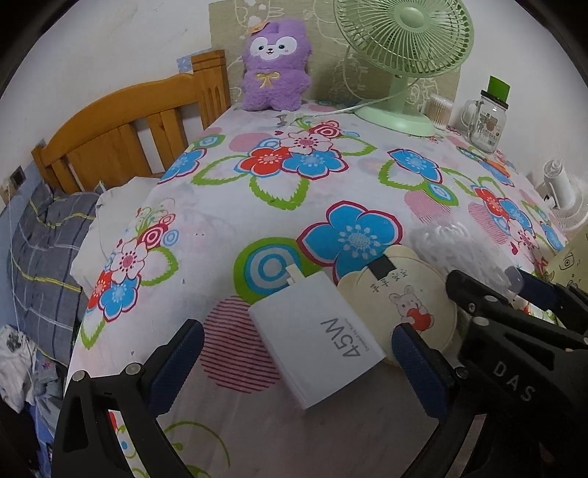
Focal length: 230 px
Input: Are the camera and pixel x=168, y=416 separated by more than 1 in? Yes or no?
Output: yes
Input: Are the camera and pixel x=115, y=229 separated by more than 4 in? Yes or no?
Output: yes
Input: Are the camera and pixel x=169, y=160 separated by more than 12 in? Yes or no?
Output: yes
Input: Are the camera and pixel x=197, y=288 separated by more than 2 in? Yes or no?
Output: yes
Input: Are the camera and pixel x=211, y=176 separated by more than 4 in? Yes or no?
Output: yes
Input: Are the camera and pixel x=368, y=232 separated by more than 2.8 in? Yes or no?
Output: yes
